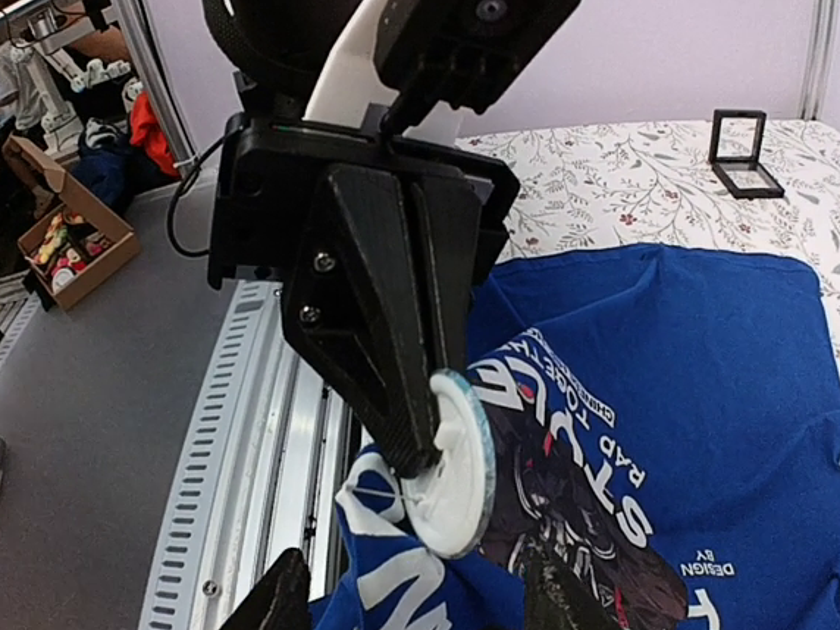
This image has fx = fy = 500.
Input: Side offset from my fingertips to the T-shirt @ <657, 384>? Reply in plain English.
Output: Measured sideways from the fingers, the position of the T-shirt @ <657, 384> is 17.1 cm to the right.
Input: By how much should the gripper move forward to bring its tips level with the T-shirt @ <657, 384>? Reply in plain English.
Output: Looking down the gripper's axis, the fingertips are behind the T-shirt @ <657, 384> by 20.3 cm.
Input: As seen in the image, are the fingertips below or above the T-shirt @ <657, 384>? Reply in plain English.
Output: The fingertips appear below the T-shirt @ <657, 384> in the image.
